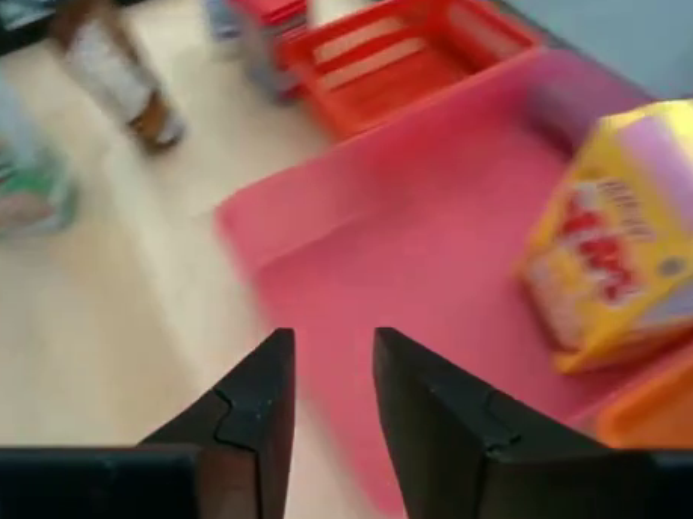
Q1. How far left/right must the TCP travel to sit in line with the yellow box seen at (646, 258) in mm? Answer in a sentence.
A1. The side offset from the fingertips to the yellow box works out to 131 mm right.

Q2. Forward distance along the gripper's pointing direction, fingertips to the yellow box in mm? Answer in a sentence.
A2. Ignoring sideways offset, the yellow box is ahead of the fingertips along the approach axis by 83 mm.

